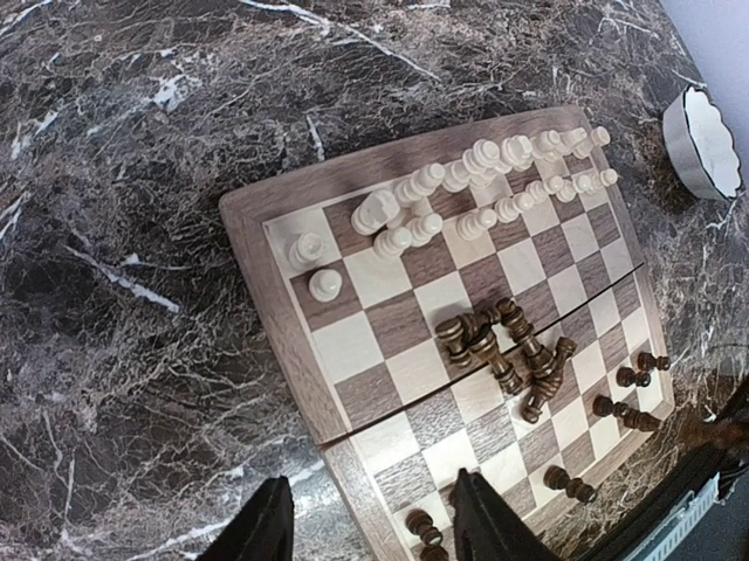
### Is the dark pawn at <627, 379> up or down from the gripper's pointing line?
Down

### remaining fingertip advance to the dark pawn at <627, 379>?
~13.8 centimetres

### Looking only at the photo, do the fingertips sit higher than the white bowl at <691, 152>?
Nope

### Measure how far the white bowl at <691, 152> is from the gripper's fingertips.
~44.2 centimetres

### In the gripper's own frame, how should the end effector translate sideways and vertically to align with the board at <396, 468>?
Right by 1.5 centimetres, down by 9.5 centimetres

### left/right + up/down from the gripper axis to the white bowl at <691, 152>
Right by 33.6 centimetres, up by 8.6 centimetres

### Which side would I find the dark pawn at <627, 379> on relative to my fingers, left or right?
Right

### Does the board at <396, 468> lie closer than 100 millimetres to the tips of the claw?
Nope

